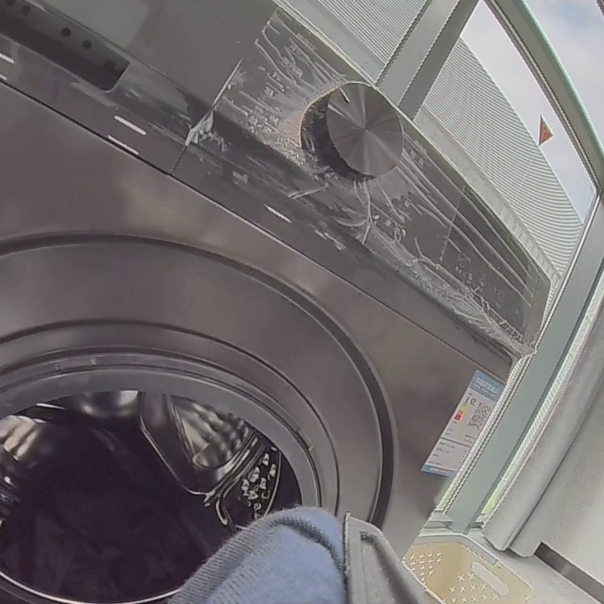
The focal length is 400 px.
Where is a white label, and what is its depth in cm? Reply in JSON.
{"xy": [472, 412], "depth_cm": 38.0}
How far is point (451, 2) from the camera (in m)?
1.02
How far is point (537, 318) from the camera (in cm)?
38.7
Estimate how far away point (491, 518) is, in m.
1.97
